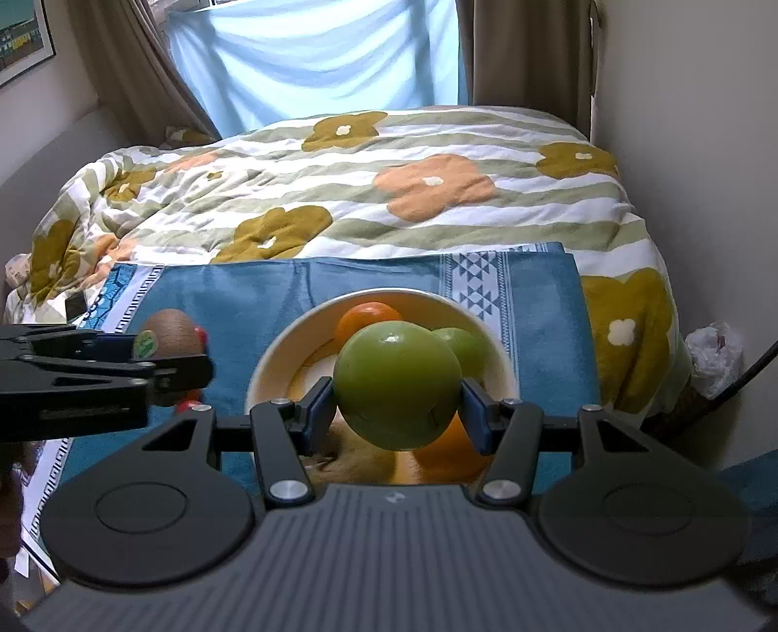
Is the green apple seen at x=395, y=378 small enough across to fit a 3 inches opening? Yes or no? -> Yes
Which is the far one, the blue cloth seen at x=257, y=62 or the bowl? -> Of the two, the blue cloth seen at x=257, y=62 and the bowl, the farther is the blue cloth.
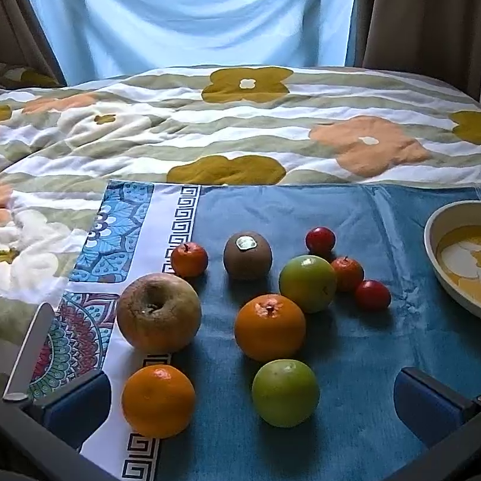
Which is the far one, the small red fruit seen at x=373, y=296 or the green apple seen at x=284, y=390? -> Of the two, the small red fruit seen at x=373, y=296 and the green apple seen at x=284, y=390, the farther is the small red fruit.
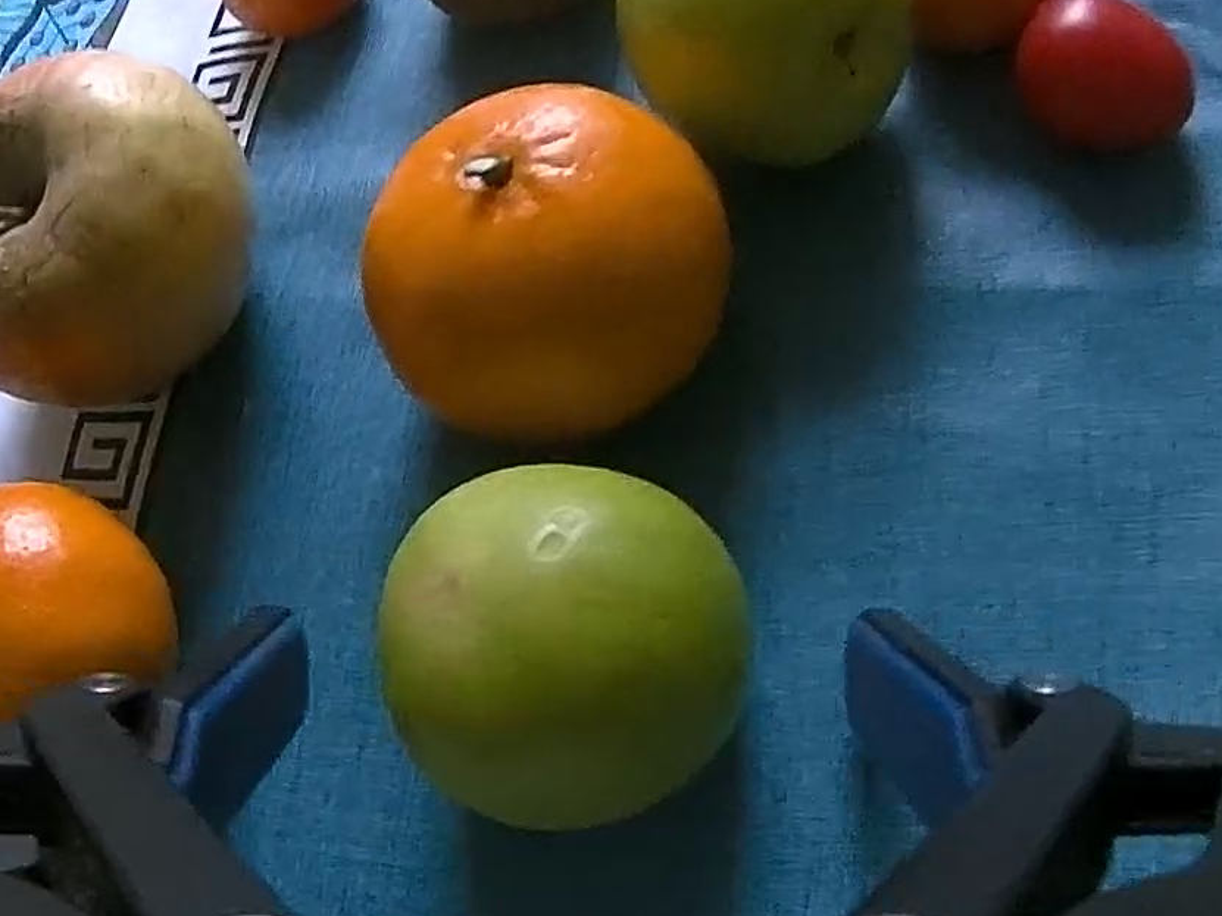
Which is the far one, the green apple seen at x=565, y=621 or the orange seen at x=549, y=249? -> Of the two, the green apple seen at x=565, y=621 and the orange seen at x=549, y=249, the farther is the orange.
